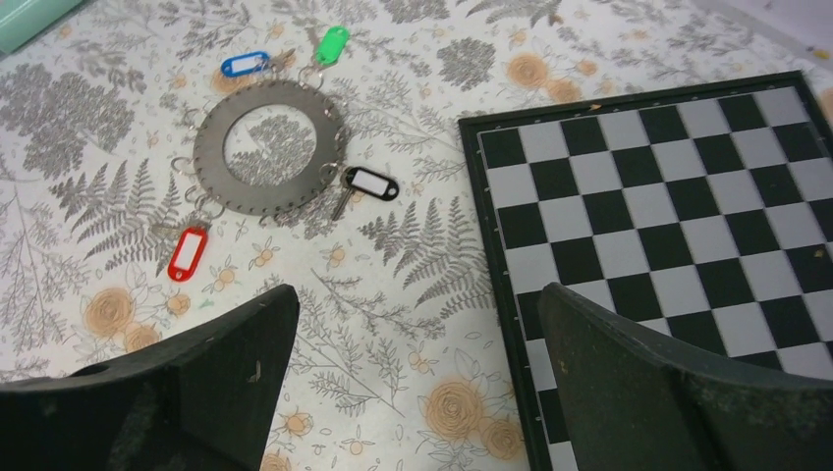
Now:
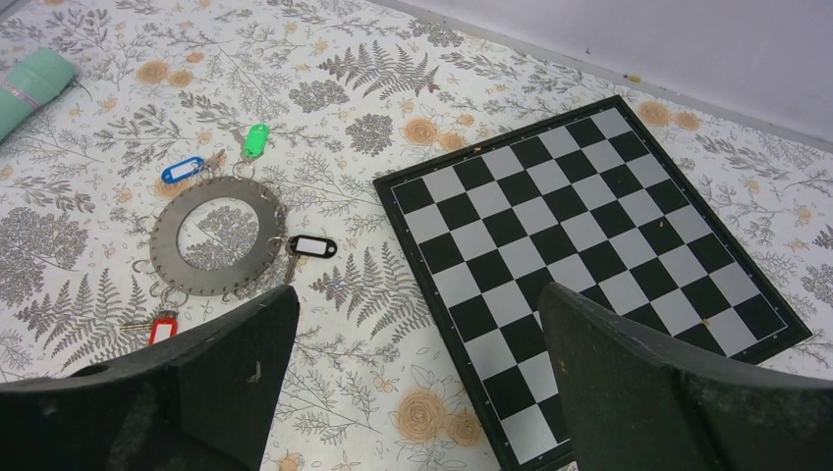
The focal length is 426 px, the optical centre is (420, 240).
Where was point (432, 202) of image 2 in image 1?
[524, 161]
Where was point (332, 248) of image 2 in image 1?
[393, 191]
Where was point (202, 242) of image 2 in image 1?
[251, 152]
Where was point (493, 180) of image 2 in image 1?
[606, 149]
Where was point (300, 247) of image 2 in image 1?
[356, 181]
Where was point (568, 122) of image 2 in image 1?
[722, 94]
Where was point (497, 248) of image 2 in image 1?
[592, 236]
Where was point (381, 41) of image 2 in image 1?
out of view
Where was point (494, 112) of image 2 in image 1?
[624, 64]
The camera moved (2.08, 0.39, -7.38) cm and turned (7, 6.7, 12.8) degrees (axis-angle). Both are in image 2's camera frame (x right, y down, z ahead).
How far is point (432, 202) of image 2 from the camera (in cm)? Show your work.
Match in image 1: (524, 161)
Lens distortion: small
With the camera's turn undone = (524, 161) rotated by (-7, -6.7, -12.8) degrees = (458, 200)
Disparity in x = 458 - 432 = 26 px
Pixels from centre = 458 - 420 = 38 px
Depth = (focal length * move right - pixels from centre * move ahead) / disparity = (426 * 2.08 - 38 * (-7.38)) / 26 = (886.08 - (-280.44)) / 26 = 1166.52 / 26 = 44.9 cm
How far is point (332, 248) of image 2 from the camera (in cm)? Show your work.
Match in image 1: (393, 191)
Lens distortion: small
With the camera's turn undone = (393, 191) rotated by (-7, -6.7, -12.8) degrees = (338, 255)
Disparity in y = 255 - 248 = 7 px, too small to triangulate
Depth ≈ 44.3 cm
